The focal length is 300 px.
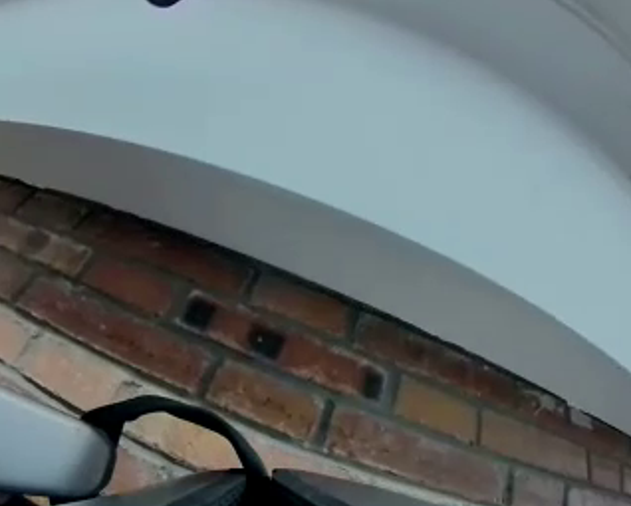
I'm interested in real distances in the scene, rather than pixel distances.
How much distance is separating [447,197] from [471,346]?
15.1 centimetres

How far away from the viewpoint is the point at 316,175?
247mm

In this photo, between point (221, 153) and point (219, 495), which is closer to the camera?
point (219, 495)

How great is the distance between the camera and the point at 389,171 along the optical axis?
0.937 feet

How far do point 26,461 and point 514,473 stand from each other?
434 millimetres

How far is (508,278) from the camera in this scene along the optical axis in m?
0.239

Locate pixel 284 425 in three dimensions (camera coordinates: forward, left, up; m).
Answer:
(0.238, 0.024, -0.153)

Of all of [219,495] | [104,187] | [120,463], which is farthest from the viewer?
[104,187]

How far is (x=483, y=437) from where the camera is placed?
0.935 ft

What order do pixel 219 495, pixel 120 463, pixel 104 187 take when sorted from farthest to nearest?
pixel 104 187 > pixel 120 463 > pixel 219 495

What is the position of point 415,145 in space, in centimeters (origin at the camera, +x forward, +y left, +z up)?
(34.3, -11.3, 12.2)

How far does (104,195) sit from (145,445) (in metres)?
0.261

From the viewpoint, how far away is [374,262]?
25.5 cm

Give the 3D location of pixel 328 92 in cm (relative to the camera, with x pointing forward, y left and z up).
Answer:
(38.1, -2.0, 20.4)

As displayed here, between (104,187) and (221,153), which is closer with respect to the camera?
(221,153)

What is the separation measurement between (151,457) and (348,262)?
23.9 centimetres

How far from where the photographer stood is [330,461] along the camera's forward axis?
0.746 feet

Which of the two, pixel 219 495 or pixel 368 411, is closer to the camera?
pixel 219 495

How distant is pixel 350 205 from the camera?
0.764 feet

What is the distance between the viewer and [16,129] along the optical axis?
0.751 feet

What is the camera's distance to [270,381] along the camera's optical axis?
262mm

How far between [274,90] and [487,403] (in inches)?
17.43

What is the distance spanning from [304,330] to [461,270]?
0.534ft
